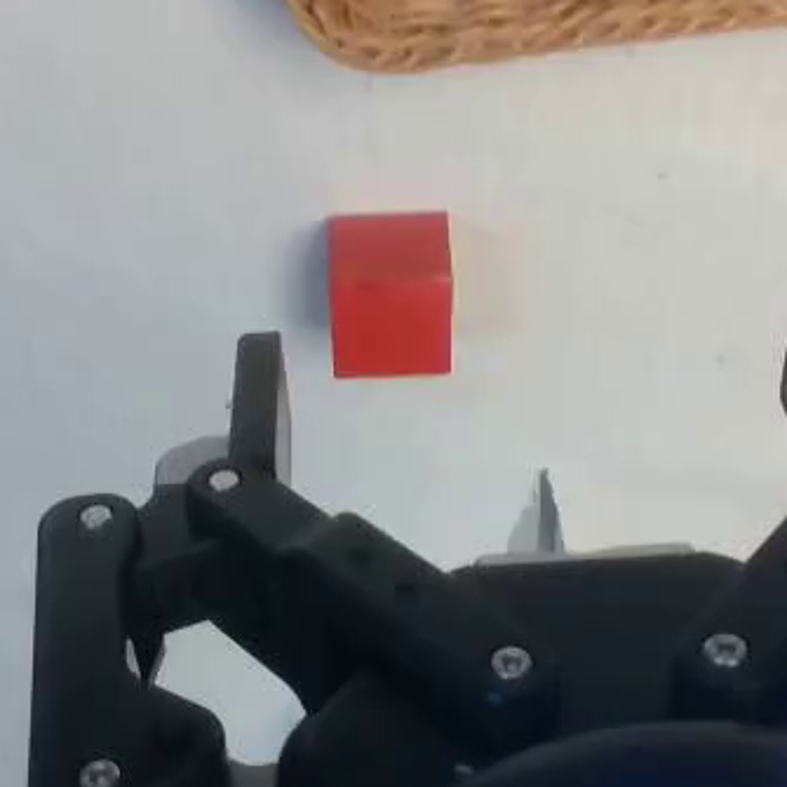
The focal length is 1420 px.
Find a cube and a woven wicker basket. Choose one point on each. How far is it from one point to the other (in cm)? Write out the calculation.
Cube: pixel (391, 261), depth ≈ 57.7 cm
Woven wicker basket: pixel (386, 15), depth ≈ 48.9 cm
Offset in the image plane ≈ 6.6 cm
Depth offset = 57.7 − 48.9 = 8.8 cm
Total distance = √(offset in the image plane² + depth offset²) = √(6.6² + 8.8²) = 11.0 cm
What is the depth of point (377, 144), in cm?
57.8
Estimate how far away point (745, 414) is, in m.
0.682
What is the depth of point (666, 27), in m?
0.484
